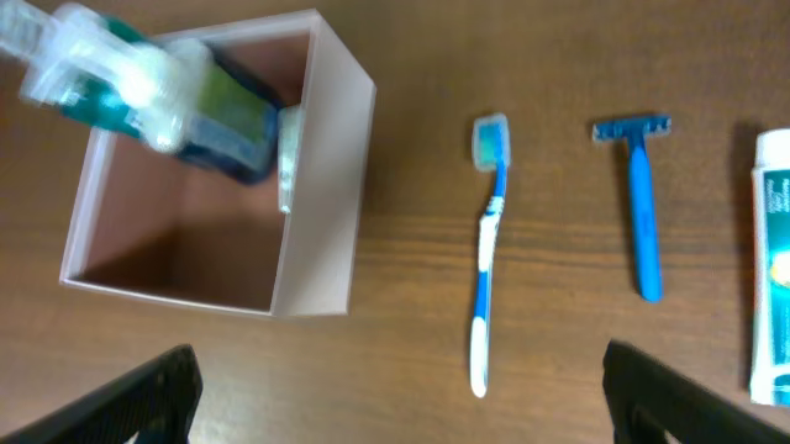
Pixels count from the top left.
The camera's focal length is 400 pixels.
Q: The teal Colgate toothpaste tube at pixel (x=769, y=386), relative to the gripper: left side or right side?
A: right
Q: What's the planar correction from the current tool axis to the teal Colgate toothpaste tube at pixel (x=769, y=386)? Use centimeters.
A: right by 19.6cm and down by 9.4cm
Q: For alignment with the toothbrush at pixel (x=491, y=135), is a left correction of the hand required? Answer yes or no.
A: no
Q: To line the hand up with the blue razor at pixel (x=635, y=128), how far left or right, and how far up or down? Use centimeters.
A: right by 15.2cm and up by 2.0cm
